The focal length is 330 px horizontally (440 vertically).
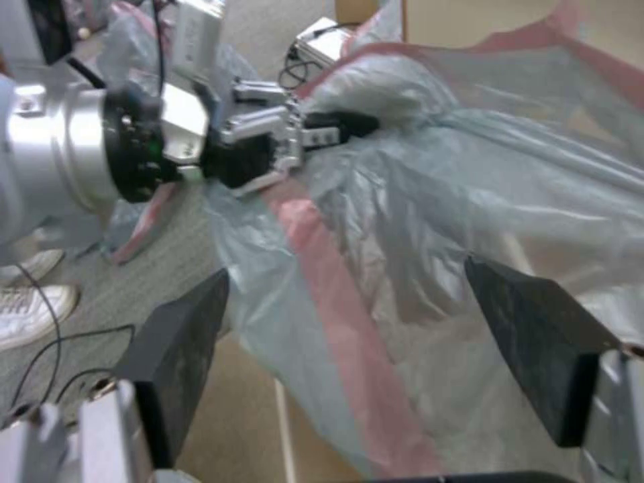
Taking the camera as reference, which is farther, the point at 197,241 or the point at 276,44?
the point at 276,44

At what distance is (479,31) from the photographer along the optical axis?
398 millimetres

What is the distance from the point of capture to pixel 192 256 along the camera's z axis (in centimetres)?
85.0

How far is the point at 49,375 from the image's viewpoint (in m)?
0.787

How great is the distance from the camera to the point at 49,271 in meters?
0.974

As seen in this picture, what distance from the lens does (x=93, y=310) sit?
2.797 feet

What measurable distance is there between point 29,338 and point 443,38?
1084 mm

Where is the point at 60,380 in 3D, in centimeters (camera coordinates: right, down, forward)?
(-62.5, 24.5, 76.9)

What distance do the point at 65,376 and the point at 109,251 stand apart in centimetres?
27.3

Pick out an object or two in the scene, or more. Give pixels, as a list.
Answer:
- garbage bag (469, 188)

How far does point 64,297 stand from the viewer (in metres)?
0.878

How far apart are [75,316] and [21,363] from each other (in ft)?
0.476

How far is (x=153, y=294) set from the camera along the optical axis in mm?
826

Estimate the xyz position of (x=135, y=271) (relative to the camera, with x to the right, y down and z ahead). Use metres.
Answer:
(-0.508, 0.057, 0.880)

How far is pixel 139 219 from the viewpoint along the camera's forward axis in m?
0.932

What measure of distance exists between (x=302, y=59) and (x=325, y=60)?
0.127 meters
